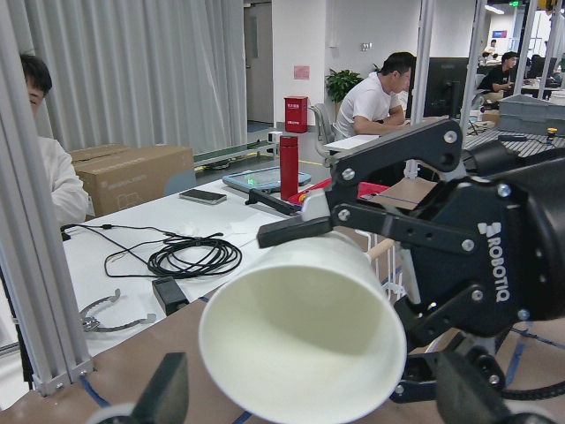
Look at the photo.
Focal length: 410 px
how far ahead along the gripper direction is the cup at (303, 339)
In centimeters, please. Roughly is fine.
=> Still 6 centimeters.
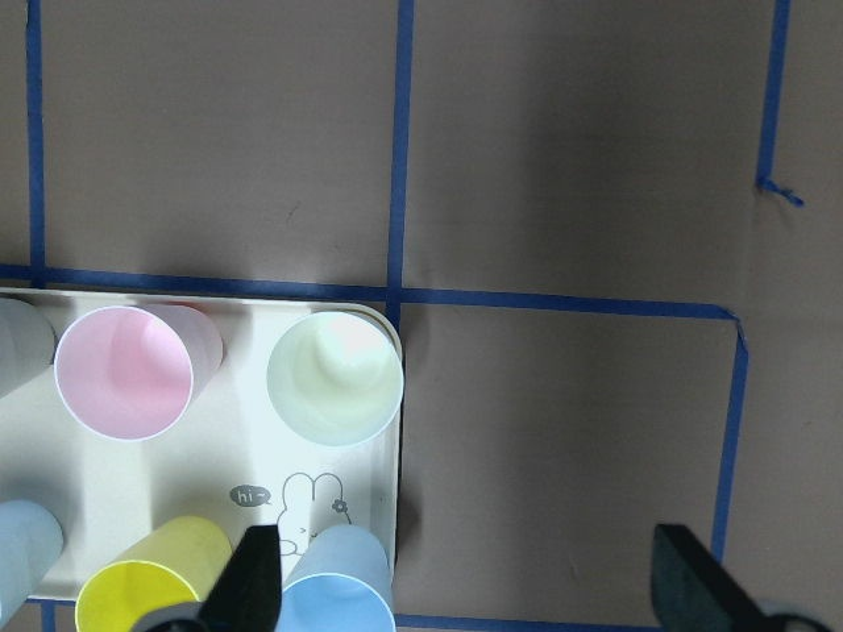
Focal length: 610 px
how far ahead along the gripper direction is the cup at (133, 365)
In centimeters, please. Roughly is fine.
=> Still 23 centimeters.
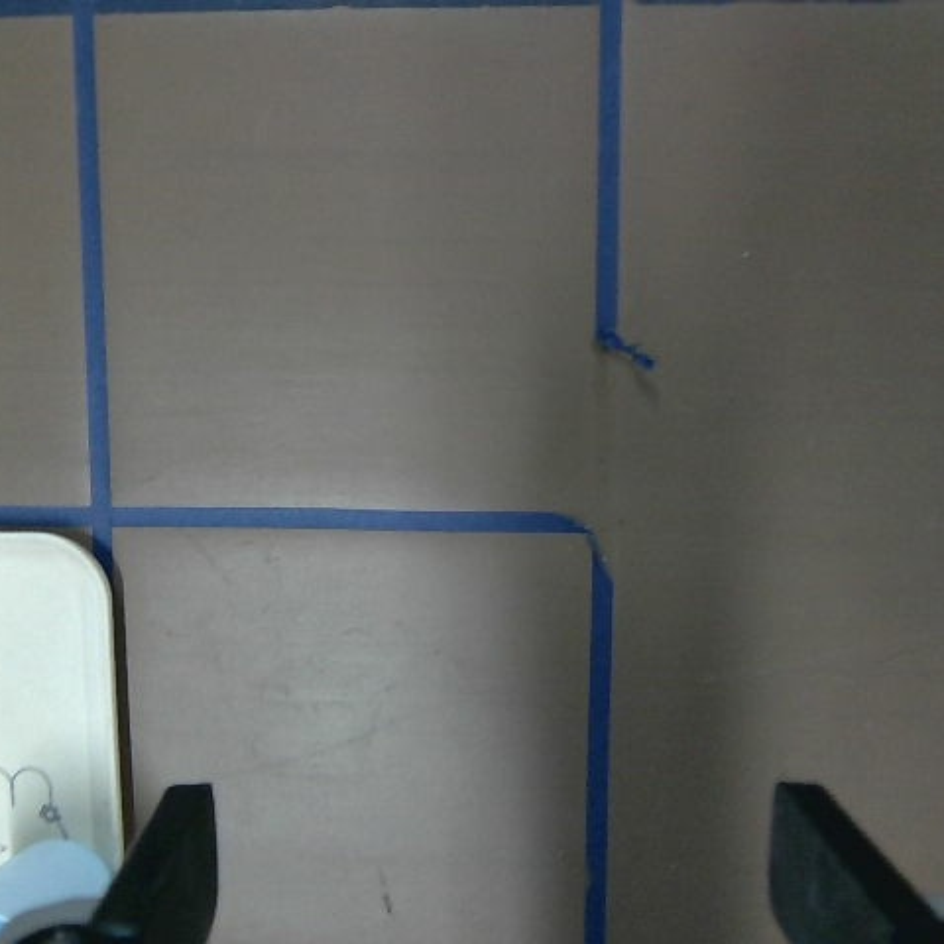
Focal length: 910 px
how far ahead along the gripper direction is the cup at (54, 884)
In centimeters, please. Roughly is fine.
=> Still 24 centimeters.
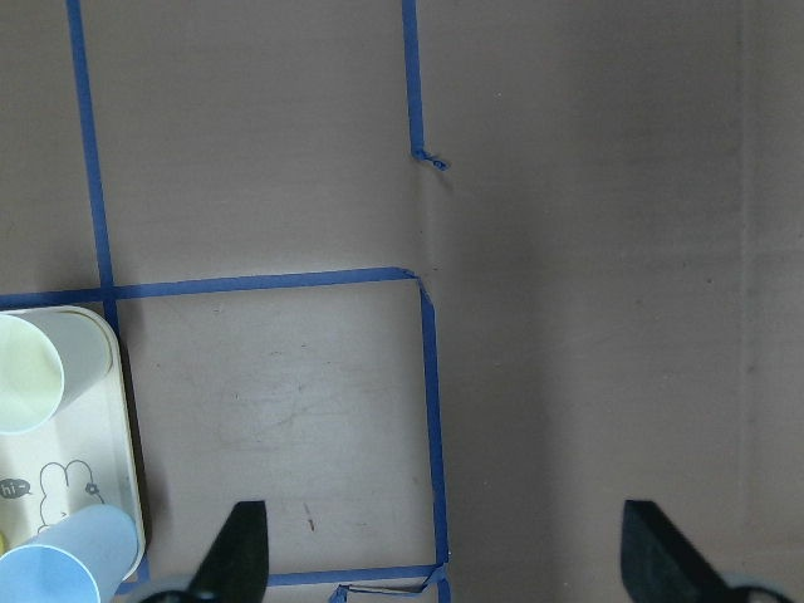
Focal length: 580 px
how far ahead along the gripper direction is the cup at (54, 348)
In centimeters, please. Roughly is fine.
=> Still 21 centimeters.
